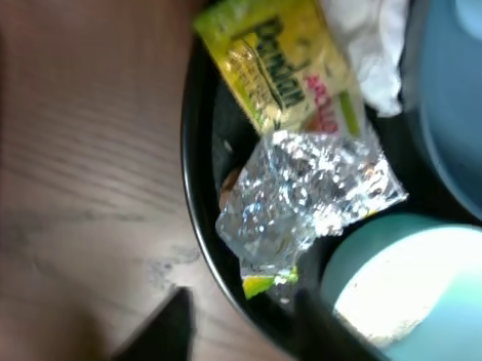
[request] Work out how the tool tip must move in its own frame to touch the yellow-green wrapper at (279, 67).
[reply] Right: 0.6 inches, up: 2.1 inches and forward: 3.6 inches
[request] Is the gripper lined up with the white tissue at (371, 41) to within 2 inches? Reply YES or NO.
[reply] NO
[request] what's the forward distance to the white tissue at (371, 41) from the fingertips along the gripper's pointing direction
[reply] 3.9 inches
